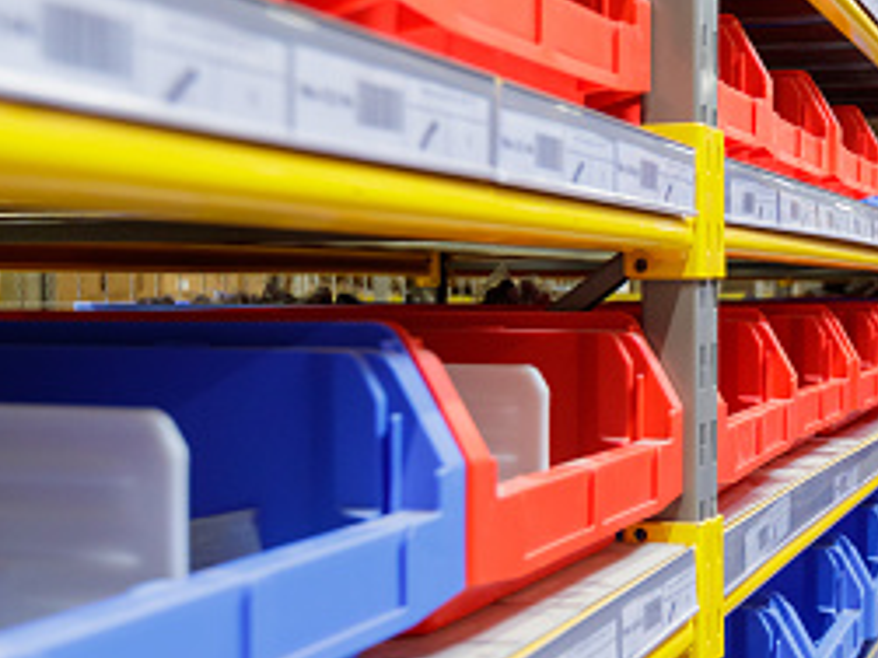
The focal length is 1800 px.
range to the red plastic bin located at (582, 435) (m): 1.206
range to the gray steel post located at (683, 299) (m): 1.240
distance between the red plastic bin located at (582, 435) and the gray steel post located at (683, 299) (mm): 120
